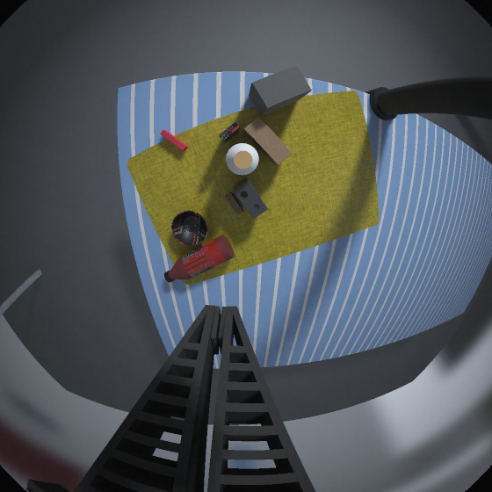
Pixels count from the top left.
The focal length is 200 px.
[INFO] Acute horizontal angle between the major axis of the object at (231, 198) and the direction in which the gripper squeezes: 57 deg
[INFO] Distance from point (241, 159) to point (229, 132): 6 cm
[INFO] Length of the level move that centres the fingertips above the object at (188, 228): 13 cm
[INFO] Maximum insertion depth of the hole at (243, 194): 1 cm
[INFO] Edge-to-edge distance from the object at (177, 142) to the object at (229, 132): 7 cm
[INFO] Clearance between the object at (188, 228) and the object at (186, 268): 1 cm
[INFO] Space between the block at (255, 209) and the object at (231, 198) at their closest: 1 cm
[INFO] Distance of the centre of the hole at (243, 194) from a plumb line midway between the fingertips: 3 cm
